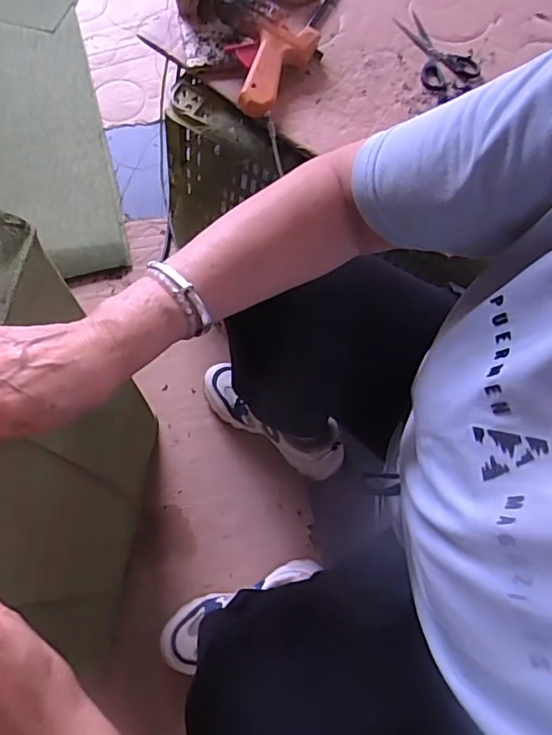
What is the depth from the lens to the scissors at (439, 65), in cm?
75.0
